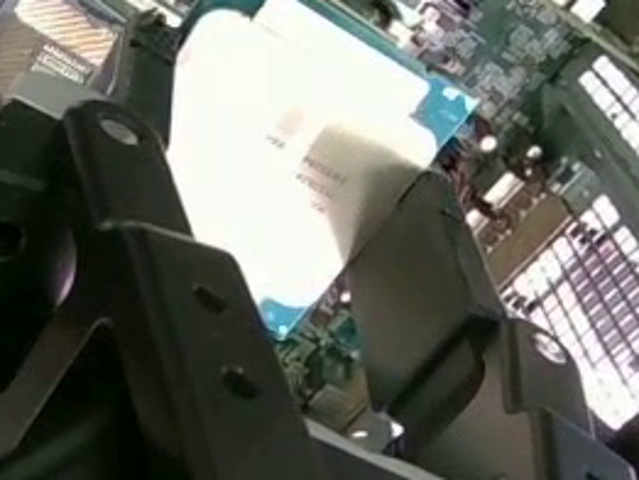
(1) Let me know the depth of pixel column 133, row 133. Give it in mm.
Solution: 114
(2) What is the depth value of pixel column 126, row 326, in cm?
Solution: 8.6
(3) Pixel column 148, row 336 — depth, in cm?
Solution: 8.3
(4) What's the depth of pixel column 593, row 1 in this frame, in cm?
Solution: 26.1
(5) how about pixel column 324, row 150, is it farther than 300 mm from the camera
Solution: no
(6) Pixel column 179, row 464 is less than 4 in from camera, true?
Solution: yes
